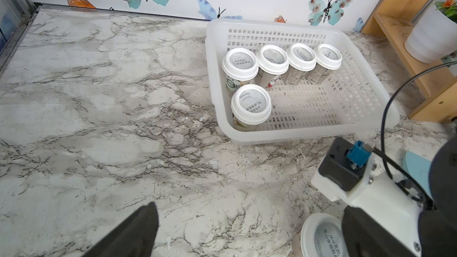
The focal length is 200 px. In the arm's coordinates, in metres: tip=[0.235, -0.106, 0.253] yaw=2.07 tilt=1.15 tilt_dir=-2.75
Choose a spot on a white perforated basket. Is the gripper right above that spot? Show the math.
White perforated basket: at (362, 94)
Where the gripper would land: (210, 253)
Offset right in the picture ≈ 0.278 m
Offset up in the picture ≈ 0.248 m
Picture right, in the arm's axes = (cos(yaw), sin(yaw)) = (cos(2.07), sin(2.07)) = (-0.479, 0.878)
Picture up, in the arm's axes = (-sin(yaw), cos(yaw)) = (-0.878, -0.479)
Move = offset right × picture right + offset up × picture up = 0.278 × (-0.479, 0.878) + 0.248 × (-0.878, -0.479) = (-0.351, 0.125) m
Goal = tip + move = (0.235, -0.106) + (-0.351, 0.125) = (-0.116, 0.019) m
Distance to move = √((-0.351)² + 0.125²) = 0.373 m
Lined up (within 0.02 m)? 0.373 ≥ 0.02, so no
